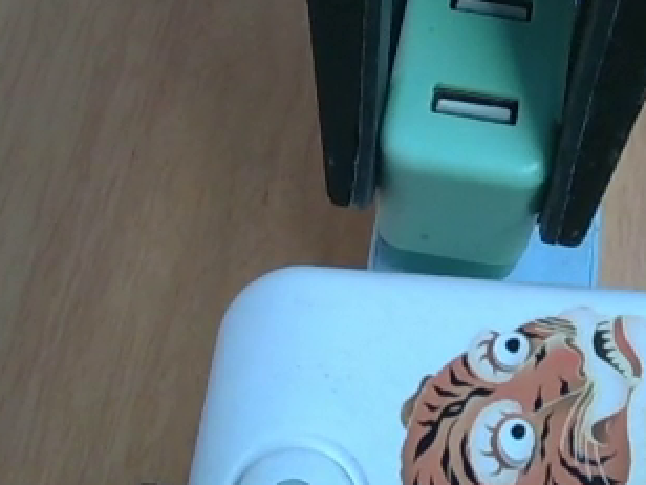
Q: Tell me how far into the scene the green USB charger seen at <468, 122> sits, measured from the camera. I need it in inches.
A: Somewhere near 4.4 in.
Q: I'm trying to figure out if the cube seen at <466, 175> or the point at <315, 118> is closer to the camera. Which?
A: The cube seen at <466, 175> is closer to the camera.
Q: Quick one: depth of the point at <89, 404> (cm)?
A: About 18.2 cm.
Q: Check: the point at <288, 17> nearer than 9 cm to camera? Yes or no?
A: no
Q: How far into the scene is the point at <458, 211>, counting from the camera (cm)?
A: The depth is 11.9 cm.
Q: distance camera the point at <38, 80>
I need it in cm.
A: The camera is 21.4 cm from the point at <38, 80>.
